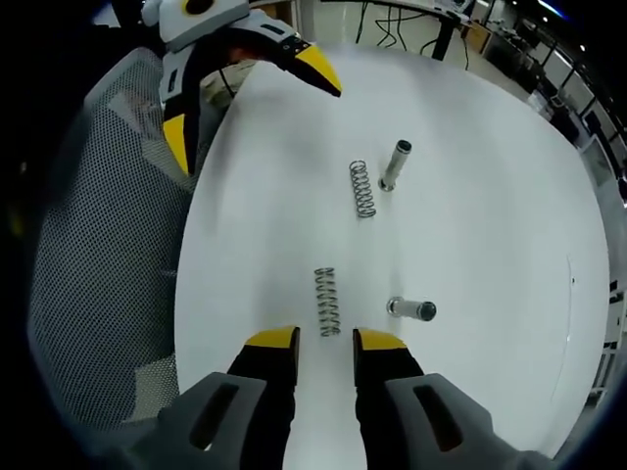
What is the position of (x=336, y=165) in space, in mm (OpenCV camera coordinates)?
(14, -71, 193)

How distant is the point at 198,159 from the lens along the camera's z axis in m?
0.210

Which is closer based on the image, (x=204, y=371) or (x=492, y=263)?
(x=204, y=371)

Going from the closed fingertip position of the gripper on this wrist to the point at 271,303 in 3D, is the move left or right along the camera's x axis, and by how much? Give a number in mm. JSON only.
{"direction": "left", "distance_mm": 44}

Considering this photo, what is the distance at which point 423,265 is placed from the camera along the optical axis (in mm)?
164

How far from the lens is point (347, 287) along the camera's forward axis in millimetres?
162

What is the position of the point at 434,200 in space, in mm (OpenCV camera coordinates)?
(112, -38, 181)

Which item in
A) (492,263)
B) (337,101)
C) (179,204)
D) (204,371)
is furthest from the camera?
(337,101)

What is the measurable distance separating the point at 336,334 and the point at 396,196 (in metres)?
0.133

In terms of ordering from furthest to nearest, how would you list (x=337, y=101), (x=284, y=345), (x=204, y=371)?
1. (x=337, y=101)
2. (x=204, y=371)
3. (x=284, y=345)

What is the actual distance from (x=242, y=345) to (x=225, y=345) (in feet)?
0.054

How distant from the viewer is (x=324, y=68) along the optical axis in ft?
0.377

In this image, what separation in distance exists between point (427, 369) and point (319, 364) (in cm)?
9.6

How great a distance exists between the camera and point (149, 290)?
0.516 ft

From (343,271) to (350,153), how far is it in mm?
119

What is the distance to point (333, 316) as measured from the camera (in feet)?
0.497

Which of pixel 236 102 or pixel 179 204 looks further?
pixel 236 102

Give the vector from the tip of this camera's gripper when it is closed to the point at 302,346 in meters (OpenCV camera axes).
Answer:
(-0.019, 0.024, 0.024)

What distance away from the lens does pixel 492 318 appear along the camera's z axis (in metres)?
0.146

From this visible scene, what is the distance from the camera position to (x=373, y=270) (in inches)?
6.48

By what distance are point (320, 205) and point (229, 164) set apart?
0.370 feet

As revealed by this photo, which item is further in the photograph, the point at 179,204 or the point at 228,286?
the point at 179,204

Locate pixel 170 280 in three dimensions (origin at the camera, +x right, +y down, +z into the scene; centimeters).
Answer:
(-16.8, 4.6, 18.3)

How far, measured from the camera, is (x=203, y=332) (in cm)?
15.2

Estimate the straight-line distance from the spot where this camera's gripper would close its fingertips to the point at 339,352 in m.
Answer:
0.037

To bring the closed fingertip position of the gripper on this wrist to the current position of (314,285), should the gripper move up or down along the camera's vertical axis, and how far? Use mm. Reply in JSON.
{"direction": "up", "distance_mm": 25}

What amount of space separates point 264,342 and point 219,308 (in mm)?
95
